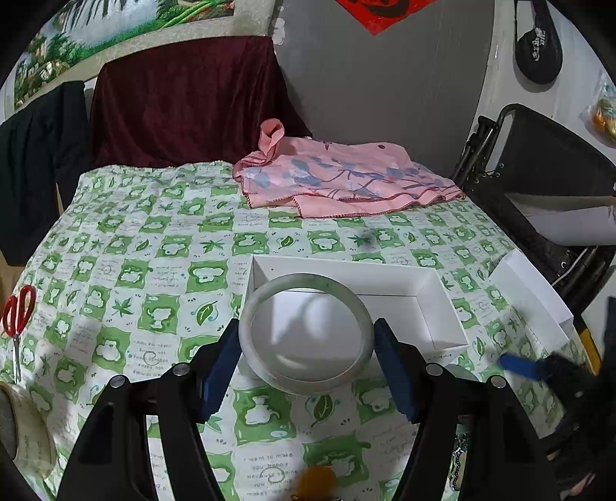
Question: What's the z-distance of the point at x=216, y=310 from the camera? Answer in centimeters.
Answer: 20.4

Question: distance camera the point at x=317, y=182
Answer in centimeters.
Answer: 39.4

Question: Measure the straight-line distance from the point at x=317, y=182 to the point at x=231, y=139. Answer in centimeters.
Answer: 20.6

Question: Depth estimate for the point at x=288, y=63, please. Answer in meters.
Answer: 0.486

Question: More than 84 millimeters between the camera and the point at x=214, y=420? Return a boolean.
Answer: True

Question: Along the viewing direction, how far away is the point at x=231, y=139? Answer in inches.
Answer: 16.5

